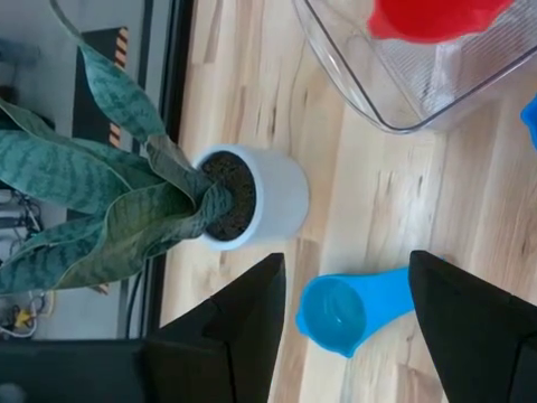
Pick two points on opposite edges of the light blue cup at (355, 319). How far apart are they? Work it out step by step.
Real size ≈ 6.0 cm
Edges: (351, 274), (358, 347)
Apparent size = √((358 - 351)² + (347 - 274)²) = 73 px
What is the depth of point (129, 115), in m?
0.24
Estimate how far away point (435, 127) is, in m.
0.29
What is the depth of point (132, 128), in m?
0.25
